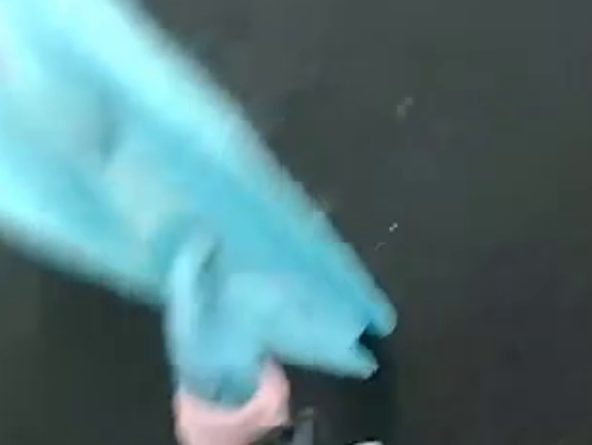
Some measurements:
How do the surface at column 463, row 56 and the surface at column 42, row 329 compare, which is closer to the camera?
the surface at column 42, row 329
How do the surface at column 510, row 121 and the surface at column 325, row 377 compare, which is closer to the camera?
the surface at column 325, row 377
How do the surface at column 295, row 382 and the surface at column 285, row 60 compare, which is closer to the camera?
the surface at column 295, row 382
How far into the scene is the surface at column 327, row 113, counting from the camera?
approx. 31.2 cm
